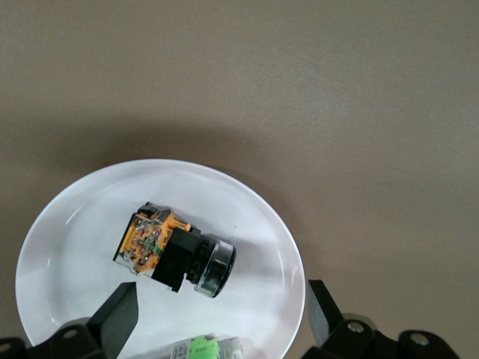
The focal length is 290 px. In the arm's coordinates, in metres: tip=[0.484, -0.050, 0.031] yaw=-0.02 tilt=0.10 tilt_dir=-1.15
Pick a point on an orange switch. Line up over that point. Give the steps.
Orange switch: at (173, 250)
Where the gripper would land: (222, 281)
Gap right in the picture ~ -0.027 m
Gap up in the picture ~ 0.018 m
Picture right, in the arm's axes = (cos(yaw), sin(yaw)) = (cos(-0.02), sin(-0.02)) = (1.000, -0.020)
Picture up, in the arm's axes = (-sin(yaw), cos(yaw)) = (0.020, 1.000)
Move = gap right * picture right + gap up * picture up = -0.027 * (1.000, -0.020) + 0.018 * (0.020, 1.000) = (-0.027, 0.019) m
New position = tip + move = (0.484, -0.050) + (-0.027, 0.019) = (0.457, -0.031) m
Length of the move = sqrt((-0.027)**2 + 0.019**2) = 0.033 m
Lined up to begin with (within 0.02 m)? 0.033 >= 0.02, so no
